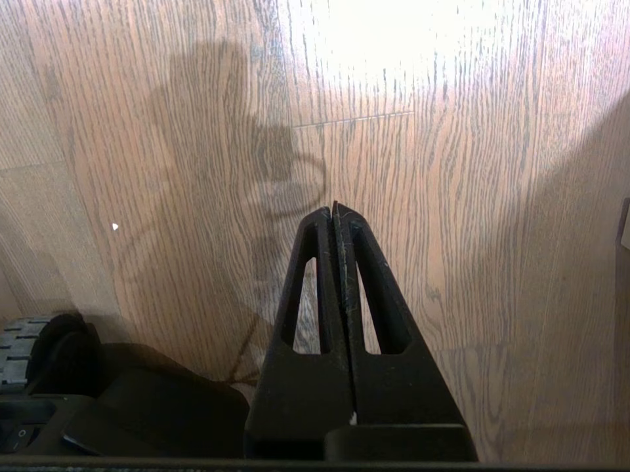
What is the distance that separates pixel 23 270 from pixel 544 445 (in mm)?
770

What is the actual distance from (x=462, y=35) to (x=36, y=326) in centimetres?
54.5

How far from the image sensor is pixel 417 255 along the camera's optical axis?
51.5 cm

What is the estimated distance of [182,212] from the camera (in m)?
0.481

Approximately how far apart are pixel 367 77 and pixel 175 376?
45.4cm

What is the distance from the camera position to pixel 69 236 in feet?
1.607

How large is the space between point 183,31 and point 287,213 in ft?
0.702

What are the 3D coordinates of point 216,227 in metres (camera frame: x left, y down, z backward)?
(0.116, -0.011, -0.490)

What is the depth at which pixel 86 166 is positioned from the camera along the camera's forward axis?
0.456 metres

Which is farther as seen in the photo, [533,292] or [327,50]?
[533,292]

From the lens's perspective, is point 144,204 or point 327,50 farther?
point 144,204

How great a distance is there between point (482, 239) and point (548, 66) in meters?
0.195

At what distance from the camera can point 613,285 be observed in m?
0.539

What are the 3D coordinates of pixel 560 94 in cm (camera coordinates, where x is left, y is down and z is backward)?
(-25.3, -14.7, -44.6)

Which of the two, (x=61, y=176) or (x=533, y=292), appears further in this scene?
(x=533, y=292)

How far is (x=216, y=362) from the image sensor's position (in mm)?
569

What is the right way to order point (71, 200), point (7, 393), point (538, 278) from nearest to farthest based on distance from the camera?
point (7, 393), point (71, 200), point (538, 278)

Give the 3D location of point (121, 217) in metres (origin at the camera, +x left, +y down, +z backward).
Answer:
(0.225, -0.022, -0.481)

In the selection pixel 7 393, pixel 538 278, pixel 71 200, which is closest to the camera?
pixel 7 393

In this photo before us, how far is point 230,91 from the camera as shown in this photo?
1.412 ft

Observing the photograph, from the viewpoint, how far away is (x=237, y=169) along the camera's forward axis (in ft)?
1.519

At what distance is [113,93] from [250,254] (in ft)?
0.744

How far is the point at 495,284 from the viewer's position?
0.536 metres
